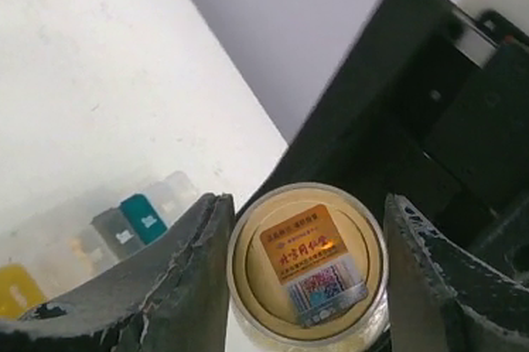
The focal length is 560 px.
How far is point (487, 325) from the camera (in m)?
0.064
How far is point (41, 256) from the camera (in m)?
0.319
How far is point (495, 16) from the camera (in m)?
0.187
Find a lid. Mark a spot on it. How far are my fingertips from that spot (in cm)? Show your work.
Where the fingertips would meet: at (310, 207), depth ≈ 14.9 cm
Lid: at (317, 212), depth ≈ 13.7 cm
Ahead = object depth − fingertip depth = 13.7 − 14.9 = -1.2 cm
Right of the fingertips ≈ 0.2 cm
Down from the fingertips ≈ 0.0 cm
Straight-line distance = √(ahead² + right² + down²) = √((-1.2)² + 0.2² + 0.0²) = 1.2 cm
